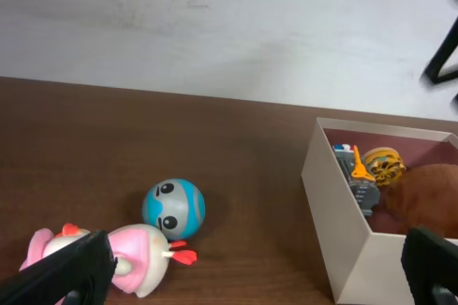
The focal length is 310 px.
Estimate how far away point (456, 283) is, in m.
0.071
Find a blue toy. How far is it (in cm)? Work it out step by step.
Pixel: (173, 210)
Opposite edges: (150, 190), (199, 224)
Apparent size = √((199 - 150)² + (224 - 190)²) = 60 px
True size ≈ 5.5 cm
Depth = focal length × true size / apparent size = 310 × 5.5 / 60 = 28.4 cm
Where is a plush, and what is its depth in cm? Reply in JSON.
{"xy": [438, 200], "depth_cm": 31.6}
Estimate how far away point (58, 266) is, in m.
0.070
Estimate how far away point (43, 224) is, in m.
0.295
